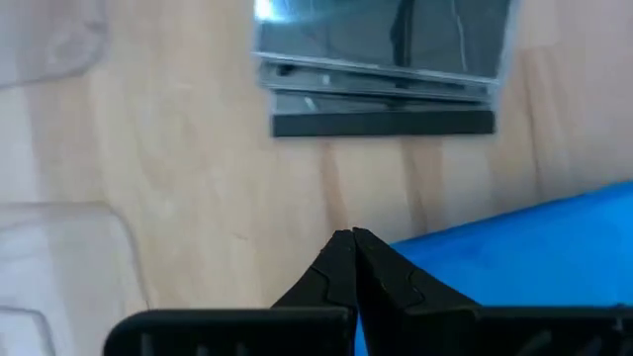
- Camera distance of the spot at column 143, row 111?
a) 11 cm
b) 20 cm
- b
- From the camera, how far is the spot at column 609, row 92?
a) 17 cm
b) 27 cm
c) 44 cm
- a
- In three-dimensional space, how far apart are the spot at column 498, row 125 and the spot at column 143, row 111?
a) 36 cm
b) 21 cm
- b
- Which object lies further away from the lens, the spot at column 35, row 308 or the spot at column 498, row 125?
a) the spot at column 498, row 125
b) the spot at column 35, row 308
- b
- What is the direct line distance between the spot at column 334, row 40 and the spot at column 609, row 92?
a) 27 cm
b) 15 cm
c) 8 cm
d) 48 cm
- b
